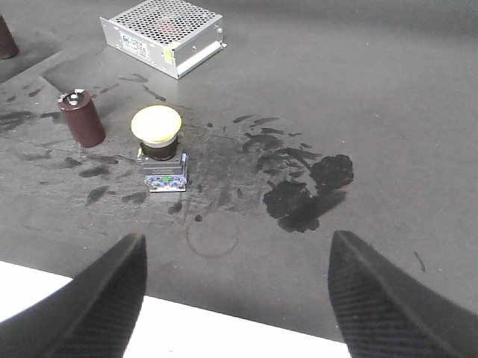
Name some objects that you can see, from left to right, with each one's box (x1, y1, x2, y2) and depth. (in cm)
- dark brown cylinder: [58, 89, 105, 148]; 33.9 cm
- perforated metal power supply: [100, 0, 226, 78]; 44.5 cm
- dark brown cylinder: [140, 136, 179, 160]; 30.4 cm

